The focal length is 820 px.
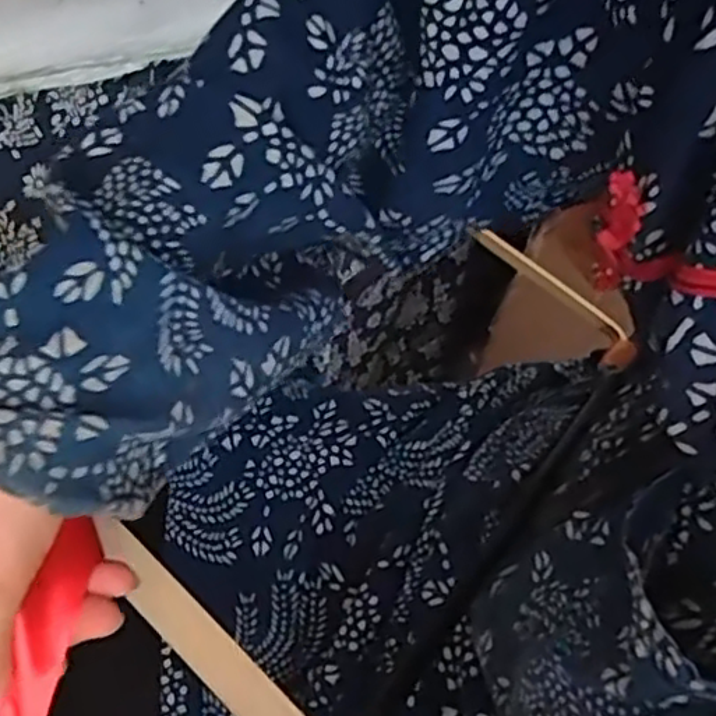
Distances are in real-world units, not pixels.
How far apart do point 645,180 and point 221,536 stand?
318mm

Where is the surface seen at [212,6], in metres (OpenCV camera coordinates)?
(-0.109, -0.263, 0.590)

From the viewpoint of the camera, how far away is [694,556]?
0.34 meters

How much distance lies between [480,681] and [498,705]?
0.02 m

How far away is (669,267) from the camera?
1.014 feet

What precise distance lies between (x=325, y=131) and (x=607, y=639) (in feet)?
0.72

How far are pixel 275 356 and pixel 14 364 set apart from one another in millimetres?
103

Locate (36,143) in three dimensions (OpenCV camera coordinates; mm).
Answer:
(-226, -151, 546)

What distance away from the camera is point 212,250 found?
28.6cm

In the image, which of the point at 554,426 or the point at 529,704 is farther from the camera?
the point at 554,426

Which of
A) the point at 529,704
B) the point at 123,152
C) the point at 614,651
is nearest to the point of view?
the point at 123,152

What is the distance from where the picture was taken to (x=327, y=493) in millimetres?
483

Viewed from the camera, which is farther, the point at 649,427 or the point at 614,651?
the point at 649,427

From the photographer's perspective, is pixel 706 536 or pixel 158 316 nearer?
pixel 158 316

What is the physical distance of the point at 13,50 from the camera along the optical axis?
48.8 cm

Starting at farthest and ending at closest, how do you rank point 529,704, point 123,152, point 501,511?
1. point 501,511
2. point 529,704
3. point 123,152

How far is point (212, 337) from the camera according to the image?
10.98 inches

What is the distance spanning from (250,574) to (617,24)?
1.138 ft

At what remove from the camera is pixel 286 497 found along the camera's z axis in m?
0.49

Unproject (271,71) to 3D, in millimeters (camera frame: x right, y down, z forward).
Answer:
(-32, -105, 294)

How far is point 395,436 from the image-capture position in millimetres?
500

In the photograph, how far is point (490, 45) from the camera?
0.28 meters

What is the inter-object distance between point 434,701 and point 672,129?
0.968ft
